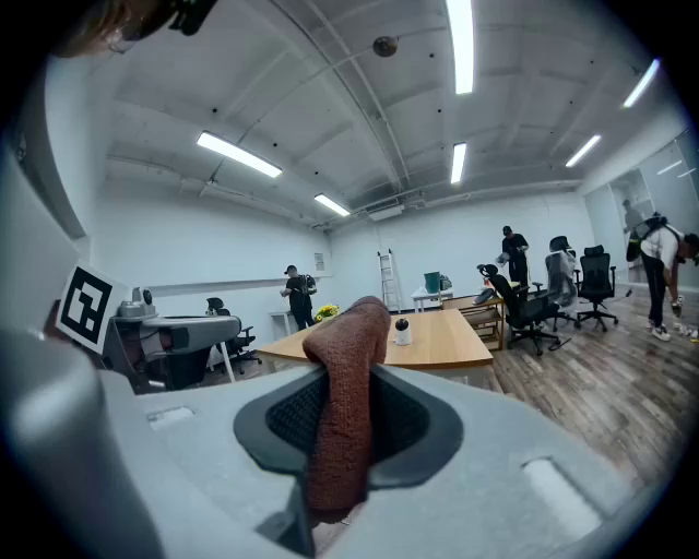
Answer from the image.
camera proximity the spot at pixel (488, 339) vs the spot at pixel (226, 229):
spot at pixel (488, 339)
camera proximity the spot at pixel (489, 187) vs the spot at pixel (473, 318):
spot at pixel (473, 318)
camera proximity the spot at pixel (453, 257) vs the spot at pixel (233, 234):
spot at pixel (233, 234)
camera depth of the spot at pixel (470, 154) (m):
2.84
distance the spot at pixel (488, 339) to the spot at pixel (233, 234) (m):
4.39
